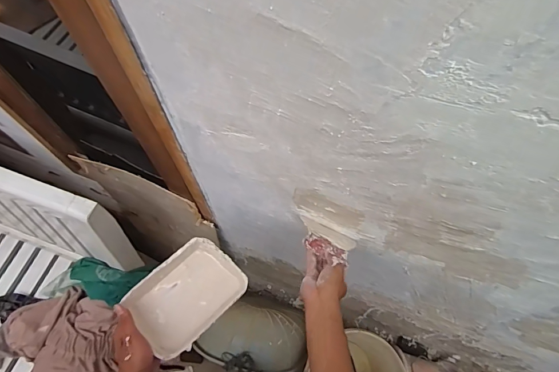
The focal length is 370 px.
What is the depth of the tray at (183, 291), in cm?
58.4
